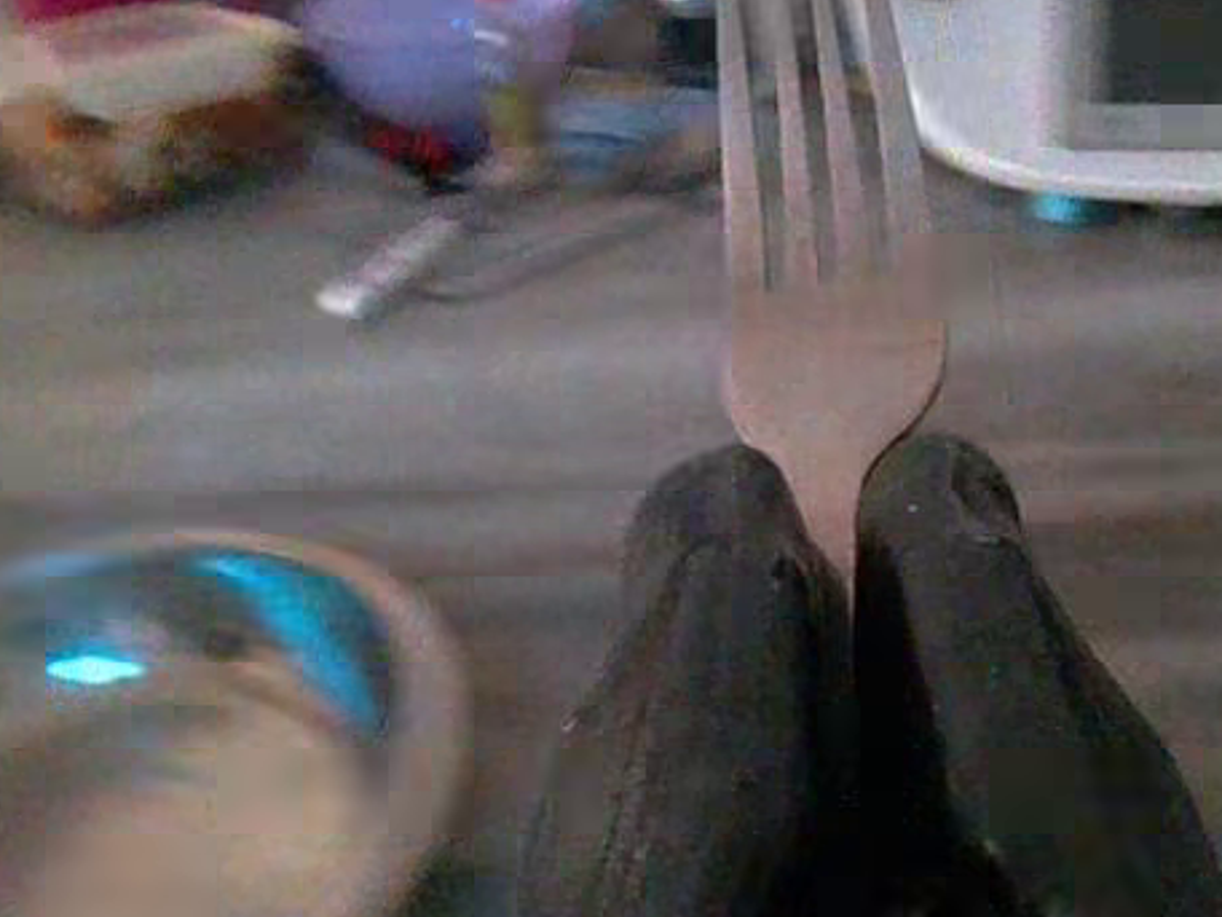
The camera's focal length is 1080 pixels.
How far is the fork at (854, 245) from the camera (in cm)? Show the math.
Actual span ~ 2.2 cm
Edge pixels: (727, 247), (931, 244)
Span in pixels = sqrt((931 - 727)**2 + (247 - 244)**2) = 204 px
Distance from the camera = focal length * actual span / span in pixels = 1080 * 2.2 / 204 = 11.6 cm
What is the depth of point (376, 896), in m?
0.157
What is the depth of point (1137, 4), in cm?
38.5
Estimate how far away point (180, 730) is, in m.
0.195
